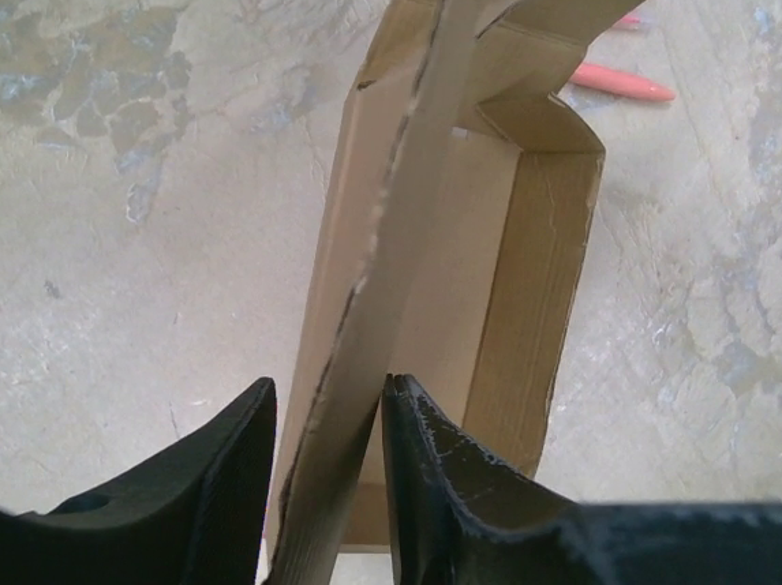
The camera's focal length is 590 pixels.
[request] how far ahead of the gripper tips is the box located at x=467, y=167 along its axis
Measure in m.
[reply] 0.151 m
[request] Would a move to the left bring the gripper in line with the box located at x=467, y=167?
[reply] nope
